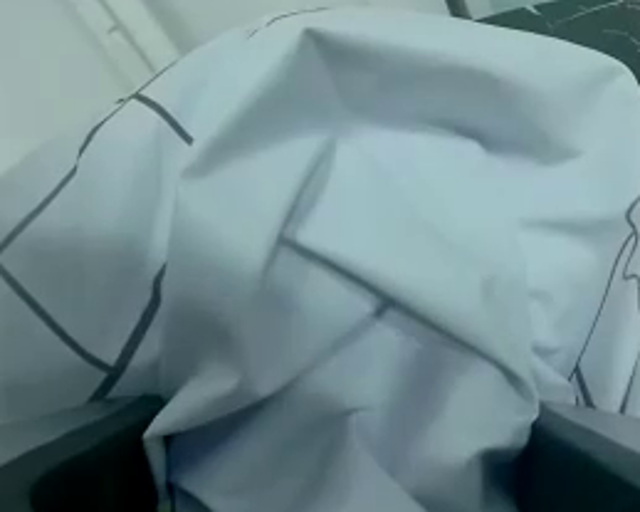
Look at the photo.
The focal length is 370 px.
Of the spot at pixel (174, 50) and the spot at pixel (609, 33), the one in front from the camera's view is the spot at pixel (609, 33).
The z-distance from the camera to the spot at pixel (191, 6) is ninety-three centimetres.
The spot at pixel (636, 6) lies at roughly twenty-three centimetres from the camera.
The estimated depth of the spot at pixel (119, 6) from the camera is eighty-one centimetres.
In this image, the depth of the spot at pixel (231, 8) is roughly eighty-nine centimetres.
